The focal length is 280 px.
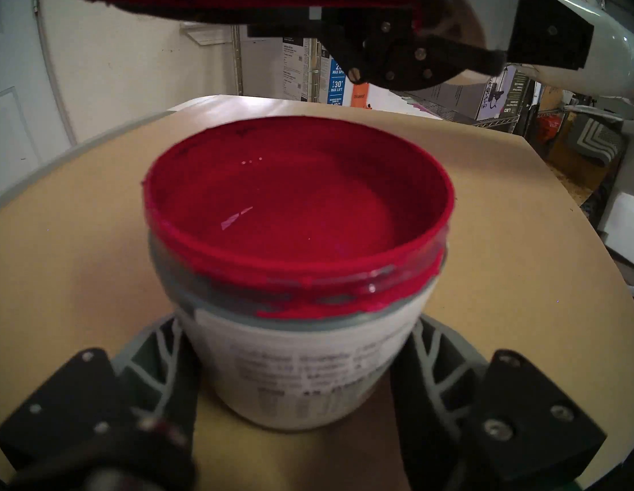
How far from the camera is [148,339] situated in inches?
3.14

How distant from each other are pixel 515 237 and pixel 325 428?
17.1 cm

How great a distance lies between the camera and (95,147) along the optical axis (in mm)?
239

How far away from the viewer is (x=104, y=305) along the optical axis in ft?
0.378

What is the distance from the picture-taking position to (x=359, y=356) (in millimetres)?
64

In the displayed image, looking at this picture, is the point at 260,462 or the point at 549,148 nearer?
the point at 260,462

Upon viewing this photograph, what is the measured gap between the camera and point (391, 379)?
9.9 centimetres

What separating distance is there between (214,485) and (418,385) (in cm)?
6.8

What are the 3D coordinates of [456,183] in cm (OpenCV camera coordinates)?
(11.7, -5.2, 22.9)

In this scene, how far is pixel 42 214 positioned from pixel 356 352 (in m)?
0.228

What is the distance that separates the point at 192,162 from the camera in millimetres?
89

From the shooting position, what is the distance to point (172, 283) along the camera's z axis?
0.058 meters

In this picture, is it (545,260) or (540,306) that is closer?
(540,306)

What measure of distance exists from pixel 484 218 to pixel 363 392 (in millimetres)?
164

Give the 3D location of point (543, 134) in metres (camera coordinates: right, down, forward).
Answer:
(1.921, -0.925, 2.080)

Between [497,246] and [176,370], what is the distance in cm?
18.3

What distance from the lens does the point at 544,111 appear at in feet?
4.581

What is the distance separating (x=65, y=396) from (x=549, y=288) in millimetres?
212

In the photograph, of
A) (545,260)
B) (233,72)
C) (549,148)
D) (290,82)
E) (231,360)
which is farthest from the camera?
(549,148)

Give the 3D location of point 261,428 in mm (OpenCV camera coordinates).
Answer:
(-18, 62, 88)

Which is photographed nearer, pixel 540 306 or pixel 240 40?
pixel 540 306

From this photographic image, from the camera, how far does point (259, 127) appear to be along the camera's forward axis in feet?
0.332

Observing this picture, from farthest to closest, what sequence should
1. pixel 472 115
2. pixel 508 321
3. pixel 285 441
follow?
pixel 472 115
pixel 508 321
pixel 285 441
